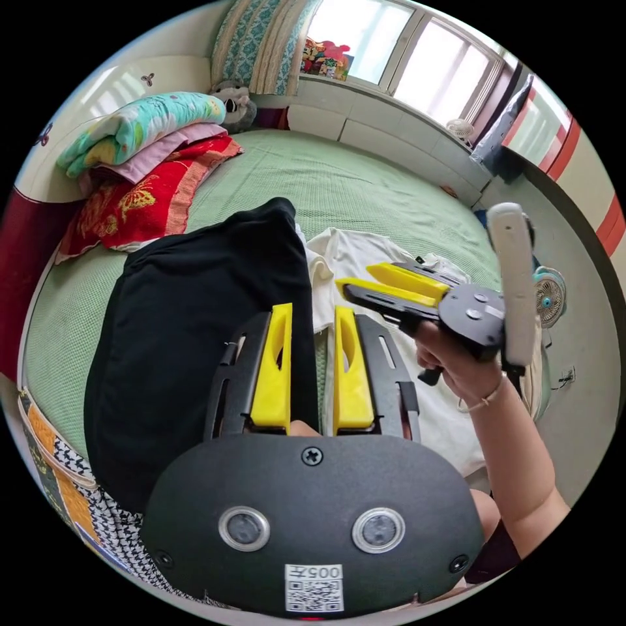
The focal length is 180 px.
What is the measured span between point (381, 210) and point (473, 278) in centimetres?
45.2

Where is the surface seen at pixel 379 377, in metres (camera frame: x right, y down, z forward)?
(0.029, 0.027, 0.078)

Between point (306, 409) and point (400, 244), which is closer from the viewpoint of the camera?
point (306, 409)

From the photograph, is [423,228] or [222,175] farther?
[423,228]

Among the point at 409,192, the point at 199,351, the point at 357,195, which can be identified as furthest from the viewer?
the point at 409,192

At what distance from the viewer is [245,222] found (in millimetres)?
253

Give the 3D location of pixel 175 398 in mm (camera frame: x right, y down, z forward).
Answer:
(-166, 94, 165)

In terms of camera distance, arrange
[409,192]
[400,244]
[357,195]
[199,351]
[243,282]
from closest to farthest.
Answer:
[199,351] → [243,282] → [400,244] → [357,195] → [409,192]

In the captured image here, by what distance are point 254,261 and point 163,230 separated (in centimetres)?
32.2

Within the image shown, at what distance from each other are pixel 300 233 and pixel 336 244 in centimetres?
13.2

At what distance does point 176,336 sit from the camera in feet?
0.63

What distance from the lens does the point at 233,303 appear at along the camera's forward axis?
0.23 m

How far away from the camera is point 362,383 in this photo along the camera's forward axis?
0.08 metres

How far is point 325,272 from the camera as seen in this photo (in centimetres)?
36.6

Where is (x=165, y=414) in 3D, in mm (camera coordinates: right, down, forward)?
(-178, 113, 152)

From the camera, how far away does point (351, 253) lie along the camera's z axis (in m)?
0.41

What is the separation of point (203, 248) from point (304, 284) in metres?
0.17

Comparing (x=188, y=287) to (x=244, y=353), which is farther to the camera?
(x=188, y=287)

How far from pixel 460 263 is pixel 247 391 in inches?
32.17

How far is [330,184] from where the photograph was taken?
23.57 inches

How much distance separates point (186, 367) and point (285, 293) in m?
0.16

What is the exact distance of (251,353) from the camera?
86 mm

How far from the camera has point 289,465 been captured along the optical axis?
0.145 ft
